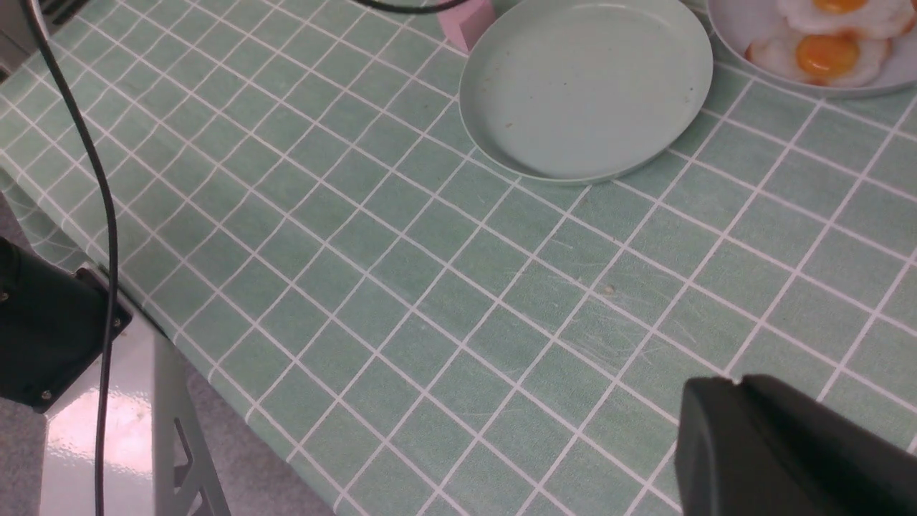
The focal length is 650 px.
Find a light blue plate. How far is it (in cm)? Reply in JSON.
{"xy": [587, 74], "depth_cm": 51.1}
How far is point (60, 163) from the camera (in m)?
0.653
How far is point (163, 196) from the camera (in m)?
0.592
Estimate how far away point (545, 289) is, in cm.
44.5
